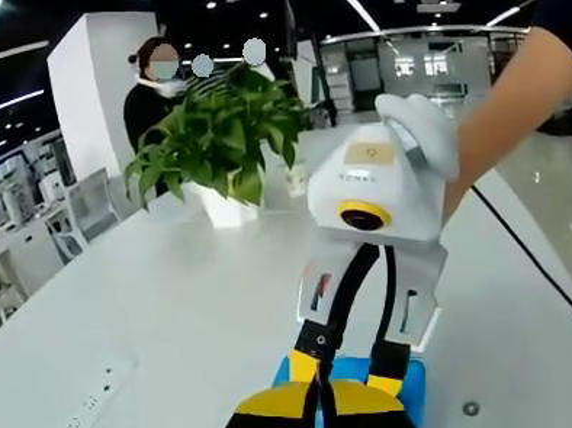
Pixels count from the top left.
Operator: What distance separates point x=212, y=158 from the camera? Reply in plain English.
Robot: I'd estimate 21.8 inches.
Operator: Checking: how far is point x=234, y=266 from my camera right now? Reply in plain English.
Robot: Point x=234, y=266 sits about 20.7 inches away.
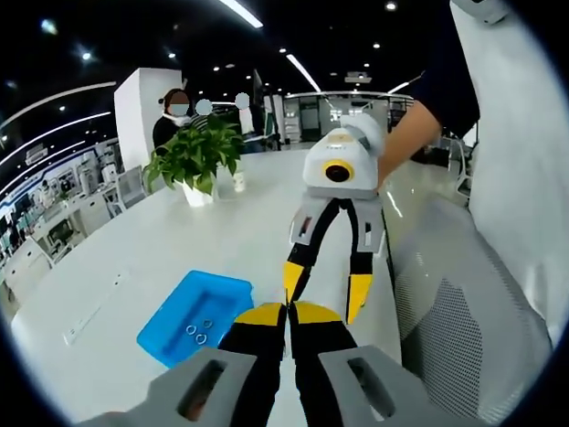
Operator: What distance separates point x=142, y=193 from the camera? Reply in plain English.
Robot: I'd estimate 82.1 inches.
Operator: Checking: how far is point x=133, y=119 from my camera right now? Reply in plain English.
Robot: Point x=133, y=119 sits about 85.2 inches away.
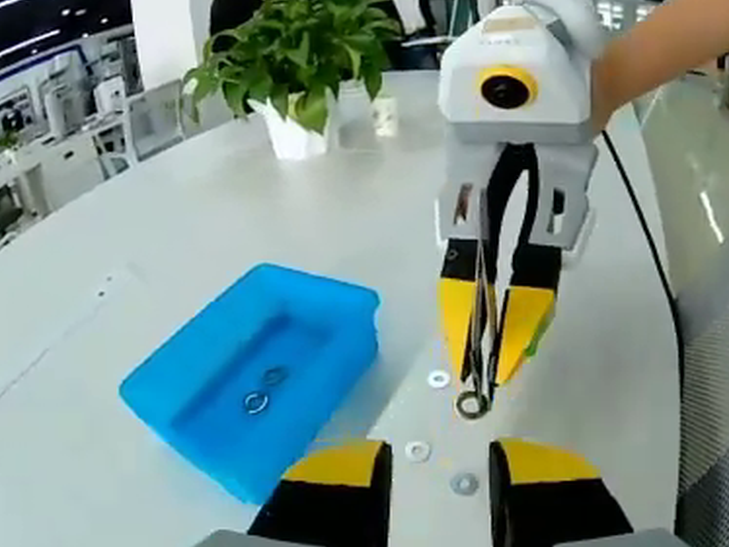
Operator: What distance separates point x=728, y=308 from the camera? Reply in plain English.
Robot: I'd estimate 9.0 inches.
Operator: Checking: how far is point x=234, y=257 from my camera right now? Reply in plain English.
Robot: Point x=234, y=257 sits about 18.5 inches away.
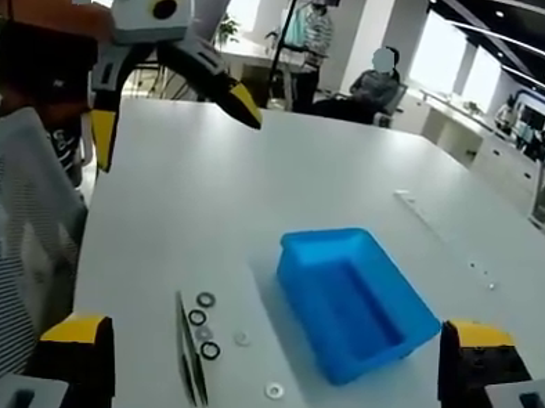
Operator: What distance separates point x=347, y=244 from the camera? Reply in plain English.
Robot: I'd estimate 14.2 inches.
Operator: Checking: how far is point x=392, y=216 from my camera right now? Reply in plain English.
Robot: Point x=392, y=216 sits about 20.3 inches away.
